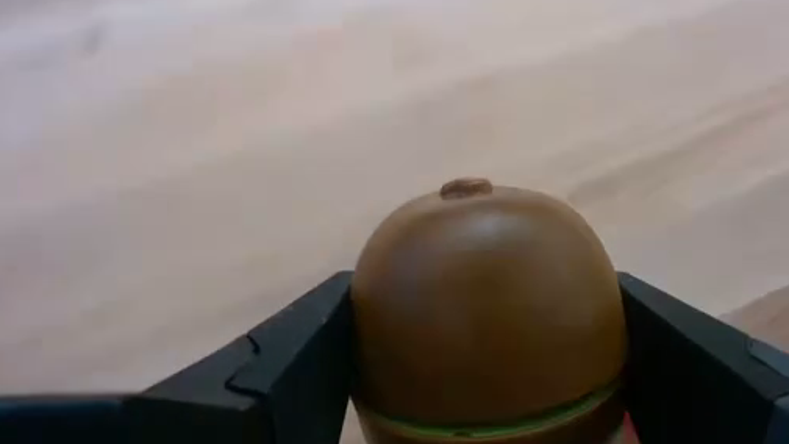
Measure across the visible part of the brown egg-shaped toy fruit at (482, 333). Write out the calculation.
True size ≈ 4.8 cm
Edges: (355, 333), (625, 333)
Size in pixels = 625 - 355 = 270 px
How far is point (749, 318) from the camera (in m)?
0.213
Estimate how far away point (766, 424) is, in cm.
6.1
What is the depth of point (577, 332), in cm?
8.2
